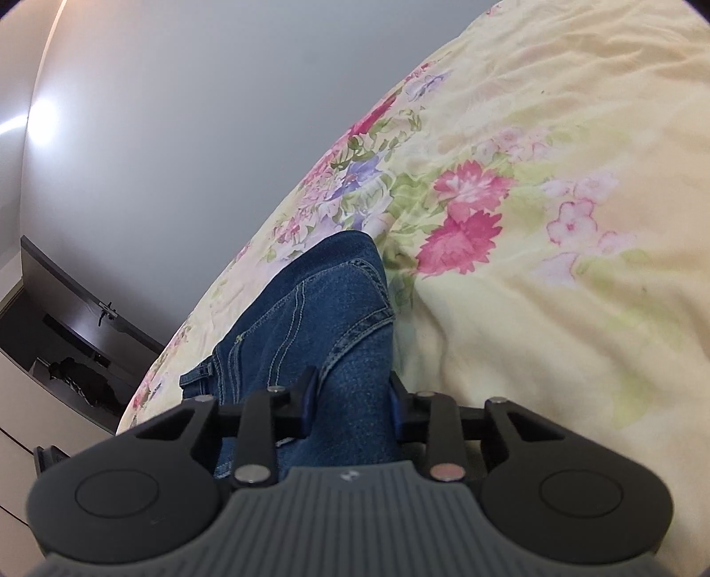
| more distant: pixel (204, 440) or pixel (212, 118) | Pixel (212, 118). |
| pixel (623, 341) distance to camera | 9 centimeters. |
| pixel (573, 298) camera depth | 12 centimeters. |
